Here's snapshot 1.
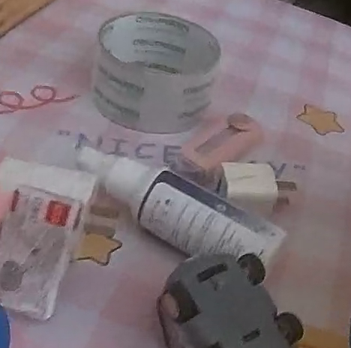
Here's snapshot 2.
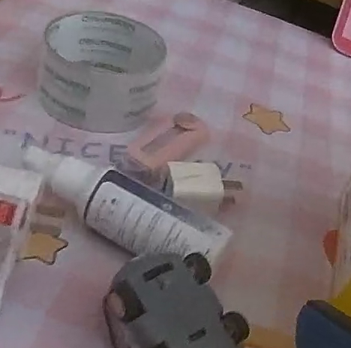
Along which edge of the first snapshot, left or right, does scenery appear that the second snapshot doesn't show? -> left
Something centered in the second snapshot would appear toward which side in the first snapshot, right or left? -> right
